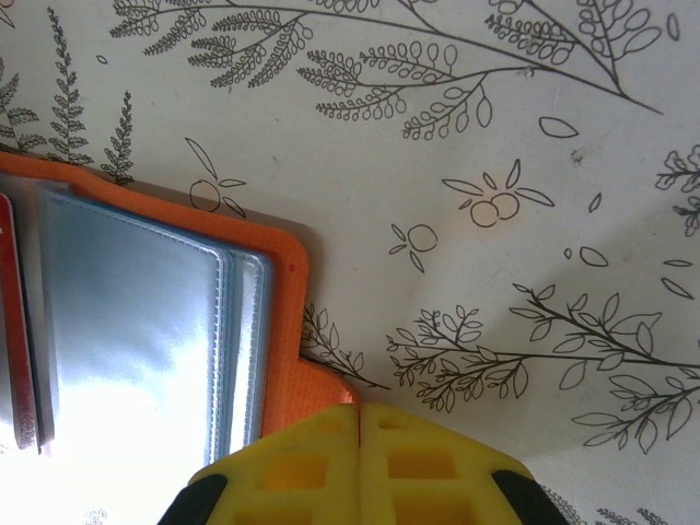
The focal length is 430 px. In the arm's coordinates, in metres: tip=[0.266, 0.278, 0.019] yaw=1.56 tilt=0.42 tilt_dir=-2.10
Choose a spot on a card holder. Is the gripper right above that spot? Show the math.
Card holder: pixel (132, 317)
Spot straight below the gripper: (369, 406)
Error right in the image ≈ -0.054 m
Error up in the image ≈ 0.020 m
Image right, in the arm's axes = (cos(yaw), sin(yaw)) = (cos(1.56), sin(1.56)) = (0.011, 1.000)
Image up, in the arm's axes = (-sin(yaw), cos(yaw)) = (-1.000, 0.011)
Move = error right × image right + error up × image up = -0.054 × (0.011, 1.000) + 0.020 × (-1.000, 0.011) = (-0.021, -0.054) m
Goal = tip + move = (0.266, 0.278) + (-0.021, -0.054) = (0.245, 0.224) m
Distance to move = √((-0.021)² + (-0.054)²) = 0.058 m
Lined up (within 0.02 m)? 0.058 ≥ 0.02, so no
